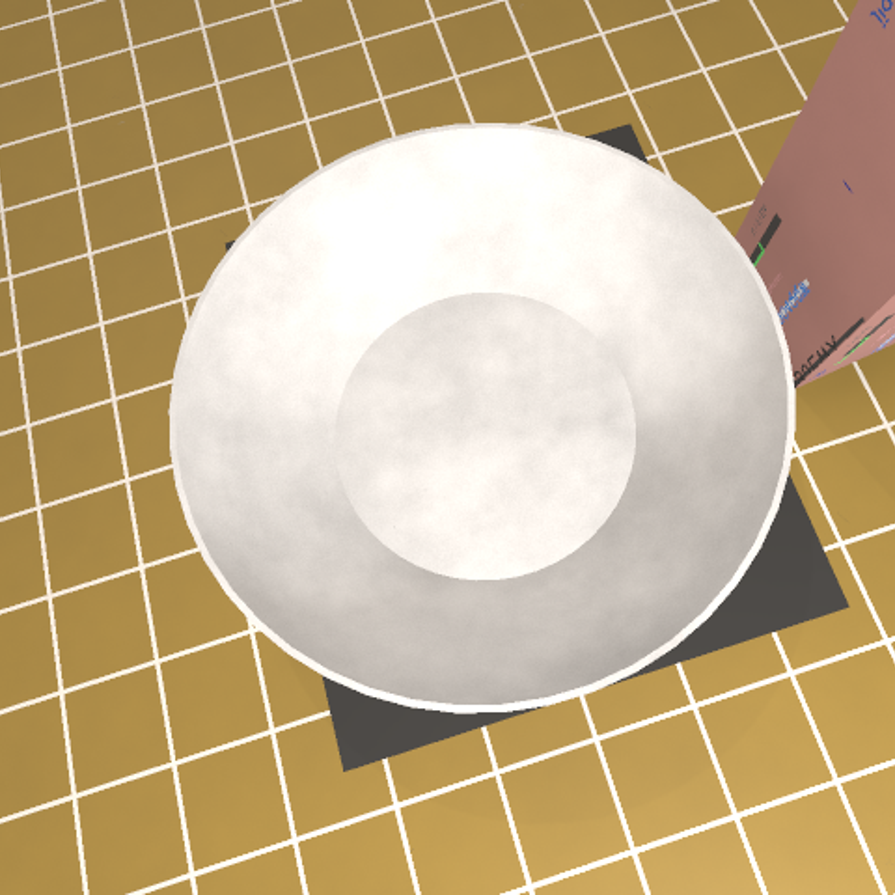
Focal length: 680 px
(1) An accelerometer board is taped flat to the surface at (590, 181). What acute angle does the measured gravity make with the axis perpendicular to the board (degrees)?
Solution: 60
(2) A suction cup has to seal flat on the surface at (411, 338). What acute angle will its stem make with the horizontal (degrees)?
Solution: 90
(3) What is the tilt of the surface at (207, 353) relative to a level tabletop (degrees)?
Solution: 64
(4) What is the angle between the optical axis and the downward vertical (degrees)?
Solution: 17
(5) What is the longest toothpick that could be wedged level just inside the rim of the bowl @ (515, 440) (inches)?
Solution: 9
